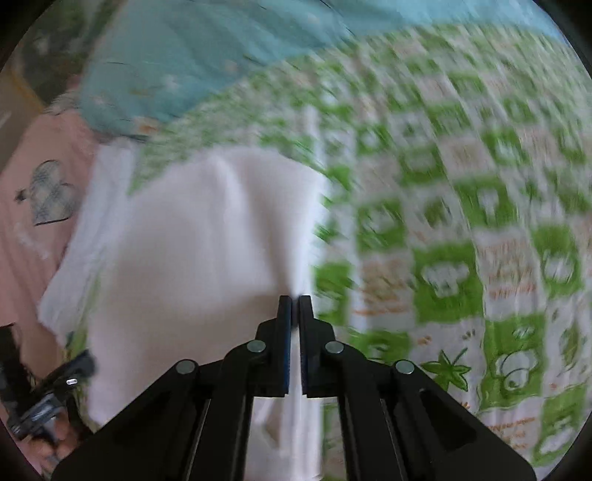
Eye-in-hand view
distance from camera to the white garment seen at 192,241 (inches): 6.1
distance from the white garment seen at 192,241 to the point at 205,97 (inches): 15.5
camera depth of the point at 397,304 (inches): 4.5
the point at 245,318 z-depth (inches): 5.0
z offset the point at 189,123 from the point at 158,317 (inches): 9.5
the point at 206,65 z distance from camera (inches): 12.3
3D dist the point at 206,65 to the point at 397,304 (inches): 18.9
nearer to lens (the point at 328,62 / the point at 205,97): point at 328,62
